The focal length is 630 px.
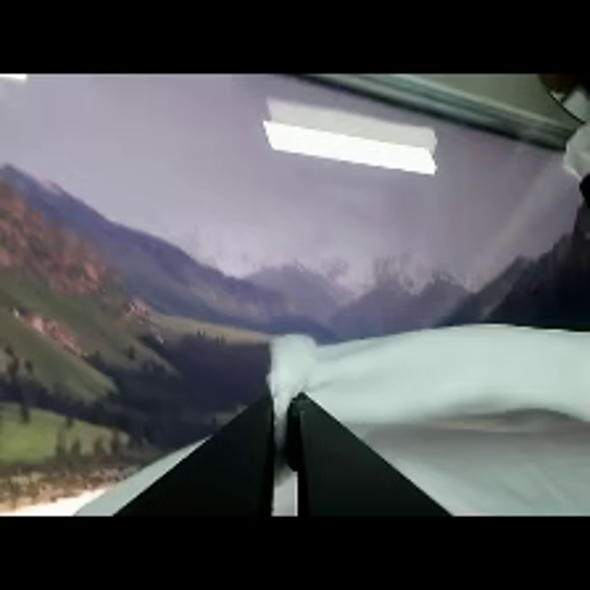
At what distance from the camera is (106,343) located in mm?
630

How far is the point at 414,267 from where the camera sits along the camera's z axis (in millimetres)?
859

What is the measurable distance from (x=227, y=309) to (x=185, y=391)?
0.365 feet

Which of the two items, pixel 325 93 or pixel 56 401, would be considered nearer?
pixel 56 401

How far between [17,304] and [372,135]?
0.57 meters

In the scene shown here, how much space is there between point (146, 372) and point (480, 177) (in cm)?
66.5

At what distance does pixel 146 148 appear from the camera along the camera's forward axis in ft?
2.42

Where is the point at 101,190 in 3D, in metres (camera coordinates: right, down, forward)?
(-0.188, -0.125, 0.686)

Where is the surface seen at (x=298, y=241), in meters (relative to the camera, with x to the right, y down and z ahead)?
(0.030, -0.081, 0.785)

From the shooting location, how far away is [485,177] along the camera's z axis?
103.2 centimetres

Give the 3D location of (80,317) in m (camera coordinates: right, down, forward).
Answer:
(-0.193, 0.011, 0.627)

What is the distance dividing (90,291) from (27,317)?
0.07 meters

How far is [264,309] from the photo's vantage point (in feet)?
2.39

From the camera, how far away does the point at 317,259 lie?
30.95 inches

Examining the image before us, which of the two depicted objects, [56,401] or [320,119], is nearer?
[56,401]

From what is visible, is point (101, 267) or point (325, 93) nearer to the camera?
point (101, 267)

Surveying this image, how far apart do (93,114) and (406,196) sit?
17.56 inches

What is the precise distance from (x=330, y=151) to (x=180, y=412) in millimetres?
440

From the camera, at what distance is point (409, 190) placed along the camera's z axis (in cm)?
92.8

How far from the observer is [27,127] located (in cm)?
68.2

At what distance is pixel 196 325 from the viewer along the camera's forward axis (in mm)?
683
